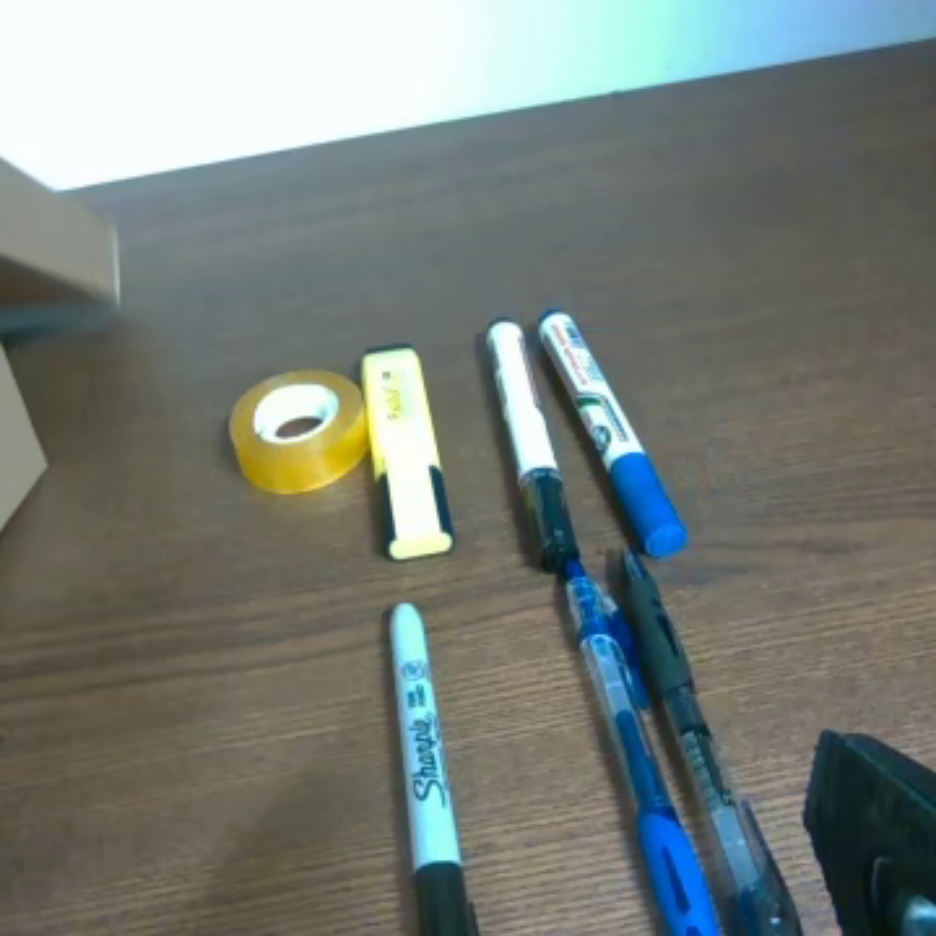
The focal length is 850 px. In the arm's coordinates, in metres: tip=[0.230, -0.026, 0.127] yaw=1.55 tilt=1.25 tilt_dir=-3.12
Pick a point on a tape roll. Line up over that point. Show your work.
Tape roll: pixel (300, 427)
Spot straight below the gripper: below the image
Gap right in the image ≈ -0.062 m
Gap up in the image ≈ 0.218 m
Image right, in the arm's axes = (cos(yaw), sin(yaw)) = (cos(1.55), sin(1.55)) = (0.021, 1.000)
Image up, in the arm's axes = (-sin(yaw), cos(yaw)) = (-1.000, 0.021)
Move = gap right · image right + gap up · image up = -0.062 · (0.021, 1.000) + 0.218 · (-1.000, 0.021) = (-0.219, -0.057) m
Goal = tip + move = (0.230, -0.026) + (-0.219, -0.057) = (0.011, -0.083) m
Length of the move = √((-0.219)² + (-0.057)²) = 0.226 m
Lined up already (within 0.02 m)? 0.226 ≥ 0.02, so no
